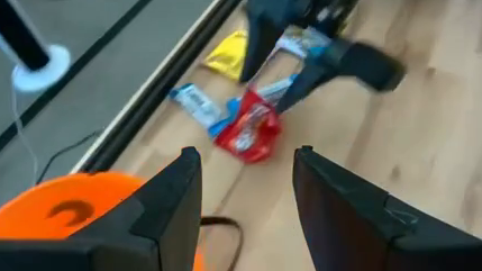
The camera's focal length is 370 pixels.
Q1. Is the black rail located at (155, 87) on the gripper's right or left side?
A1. With respect to the fingers, the black rail located at (155, 87) is located on the left.

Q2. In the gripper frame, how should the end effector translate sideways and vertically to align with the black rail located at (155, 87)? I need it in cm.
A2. The alignment correction needed for the black rail located at (155, 87) in the end effector's frame is 8.7 cm left and 8.6 cm down.

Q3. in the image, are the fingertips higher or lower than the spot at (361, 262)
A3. In the image, the fingertips appear higher than the spot at (361, 262).

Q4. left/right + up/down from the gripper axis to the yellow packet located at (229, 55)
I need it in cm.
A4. The in-plane displacement from the gripper axis to the yellow packet located at (229, 55) amounts to 0.7 cm right and 5.4 cm down.

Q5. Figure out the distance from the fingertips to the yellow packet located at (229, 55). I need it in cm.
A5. The gap from the gripper tips to the yellow packet located at (229, 55) is around 38.2 cm.

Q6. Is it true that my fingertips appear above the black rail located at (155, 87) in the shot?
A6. No.

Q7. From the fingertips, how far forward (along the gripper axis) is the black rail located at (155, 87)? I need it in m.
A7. In the pointing direction, the distance still to close between the jaws and the black rail located at (155, 87) is 0.341 m.

